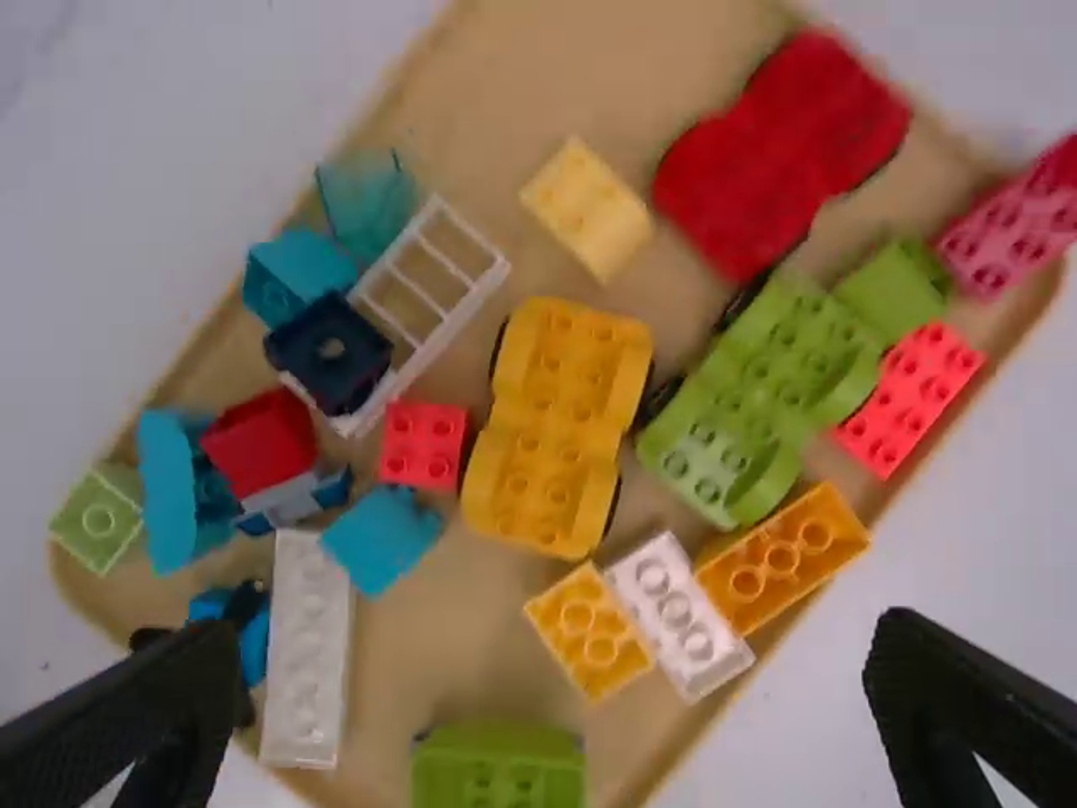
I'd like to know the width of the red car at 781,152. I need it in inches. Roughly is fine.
It measures about 2 in.
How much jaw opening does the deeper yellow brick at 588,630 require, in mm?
About 32 mm across.
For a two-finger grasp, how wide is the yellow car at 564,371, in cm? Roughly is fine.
Approximately 5 cm.
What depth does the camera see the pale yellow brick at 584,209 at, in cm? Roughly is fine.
Looks like 26 cm.
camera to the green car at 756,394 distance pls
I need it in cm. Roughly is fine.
Roughly 25 cm from the viewpoint.
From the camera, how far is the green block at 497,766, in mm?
Approximately 234 mm.
